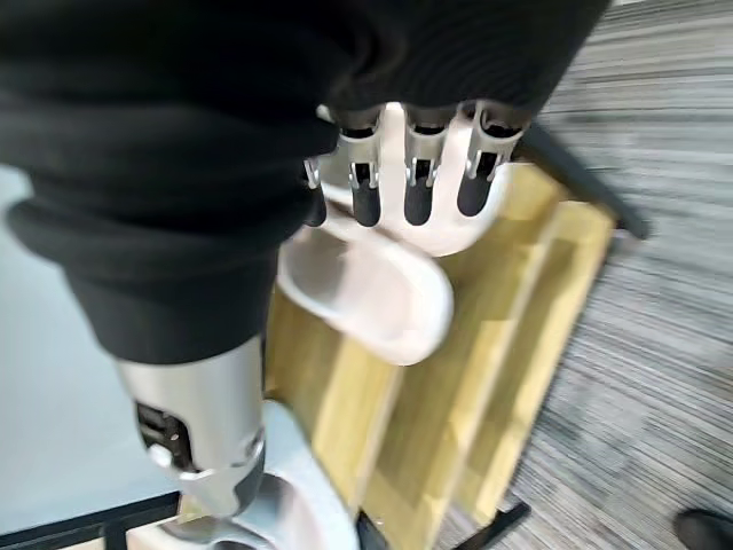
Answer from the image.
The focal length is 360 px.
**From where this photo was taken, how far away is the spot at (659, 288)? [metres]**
I'd say 0.52 metres.

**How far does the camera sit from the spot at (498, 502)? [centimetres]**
It's 59 centimetres away.

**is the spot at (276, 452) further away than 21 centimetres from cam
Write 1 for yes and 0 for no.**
1

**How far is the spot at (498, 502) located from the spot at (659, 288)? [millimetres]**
Roughly 417 millimetres.

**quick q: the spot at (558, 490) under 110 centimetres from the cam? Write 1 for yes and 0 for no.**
1

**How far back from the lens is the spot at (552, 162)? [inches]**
It's roughly 12 inches from the lens.

